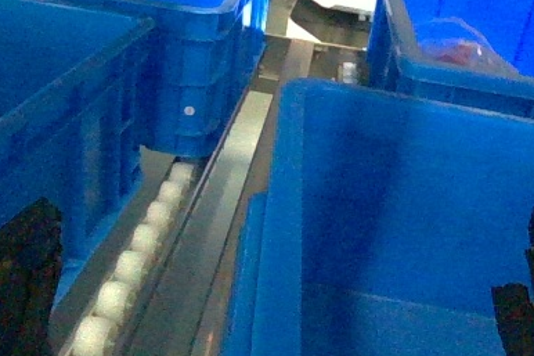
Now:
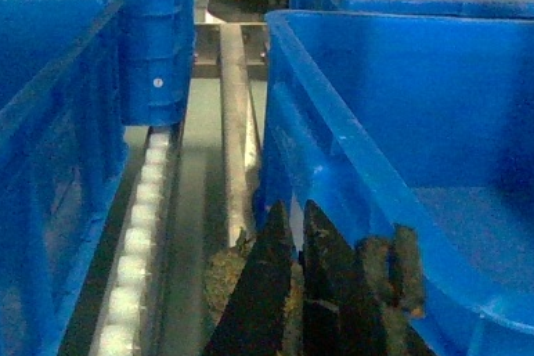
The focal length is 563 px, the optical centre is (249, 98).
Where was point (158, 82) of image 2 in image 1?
[189, 110]
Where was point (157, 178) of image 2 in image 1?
[163, 219]
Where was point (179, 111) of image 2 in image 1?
[211, 142]
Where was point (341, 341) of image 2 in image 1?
on the gripper
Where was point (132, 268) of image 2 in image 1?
[91, 336]
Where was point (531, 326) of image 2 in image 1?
out of view
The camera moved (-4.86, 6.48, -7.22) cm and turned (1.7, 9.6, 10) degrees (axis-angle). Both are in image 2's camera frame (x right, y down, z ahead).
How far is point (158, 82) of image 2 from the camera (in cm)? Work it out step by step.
Same point in image 1: (189, 110)
Lens distortion: small
Corrected for the turn = (189, 110) rotated by (-1.7, -9.6, -10) degrees = (96, 146)
Parallax in y = 146 − 82 = 64 px
Pixels from centre = 146 − 98 = 48 px
Depth = (focal length × move down − pixels from centre × move ahead) / parallax = (563 × 6.48 − 48 × (-7.22)) / 64 = (3648.24 − (-346.56)) / 64 = 3994.8 / 64 = 62.4 cm
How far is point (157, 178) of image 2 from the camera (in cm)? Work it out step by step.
Same point in image 1: (163, 219)
Lens distortion: small
Corrected for the turn = (163, 219) rotated by (-1.7, -9.6, -10) degrees = (88, 264)
Parallax in y = 264 − 178 = 86 px
Pixels from centre = 264 − 98 = 166 px
Depth = (focal length × move down − pixels from centre × move ahead) / parallax = (563 × 6.48 − 166 × (-7.22)) / 86 = (3648.24 − (-1198.52)) / 86 = 4846.76 / 86 = 56.4 cm
